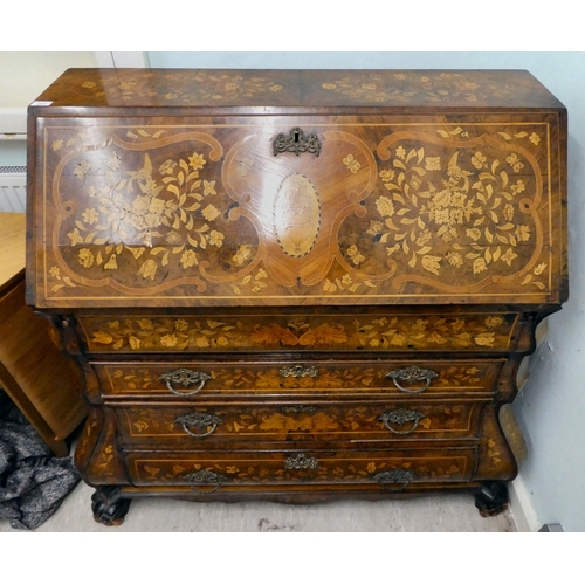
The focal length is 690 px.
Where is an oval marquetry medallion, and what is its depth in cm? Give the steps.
Location: (296, 215)
Endpoints: (296, 173), (297, 256)
Apparent size = √((297 − 296)² + (256 − 173)²) = 83 px
Physical size ≈ 18.1 cm
Distance = focal length × physical size / apparent size = 690 × 18.1 / 83 = 150.5 cm
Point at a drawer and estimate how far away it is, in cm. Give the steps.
Location: (301, 332)
Endpoints: (80, 332), (518, 329)
Apparent size = √((518 − 80)² + (332 − 329)²) = 438 px
Physical size ≈ 99.4 cm
Distance = focal length × physical size / apparent size = 690 × 99.4 / 438 = 156.6 cm
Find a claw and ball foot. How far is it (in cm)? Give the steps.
Location: (491, 499)
Endpoints: (482, 515), (502, 482)
Apparent size = √((502 − 482)² + (515 − 482)²) = 39 px
Physical size ≈ 10.8 cm
Distance = focal length × physical size / apparent size = 690 × 10.8 / 39 = 191.1 cm
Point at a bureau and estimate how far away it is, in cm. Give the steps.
Location: (298, 275)
Endpoints: (27, 284), (565, 270)
Apparent size = √((565 − 27)² + (284 − 270)²) = 538 px
Physical size ≈ 117.4 cm
Distance = focal length × physical size / apparent size = 690 × 117.4 / 538 = 150.6 cm
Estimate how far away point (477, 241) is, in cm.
149.5
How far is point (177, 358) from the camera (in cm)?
160.3
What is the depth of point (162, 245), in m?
1.483
